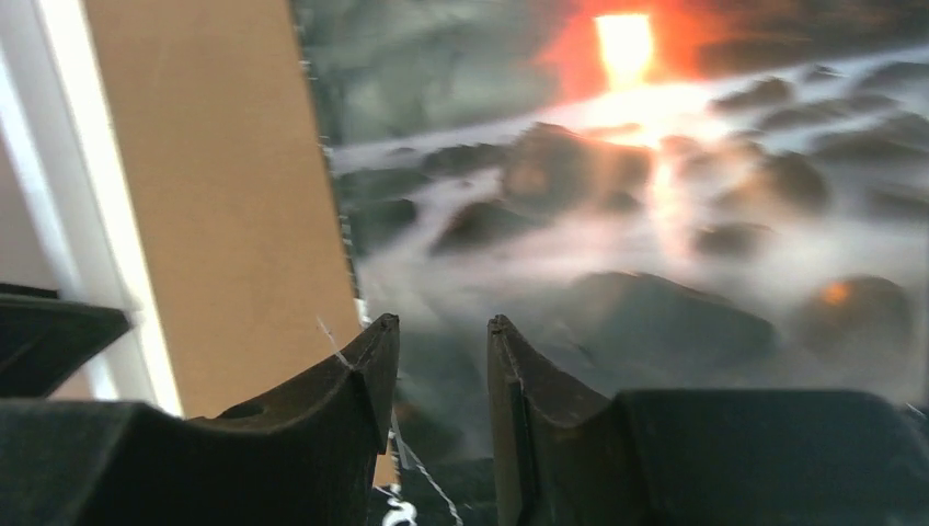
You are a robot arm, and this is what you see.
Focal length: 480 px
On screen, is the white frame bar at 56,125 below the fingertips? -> Nope
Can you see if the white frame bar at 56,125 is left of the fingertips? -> Yep
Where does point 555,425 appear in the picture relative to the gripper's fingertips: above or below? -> Below
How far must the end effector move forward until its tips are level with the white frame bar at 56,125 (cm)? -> 11.9cm
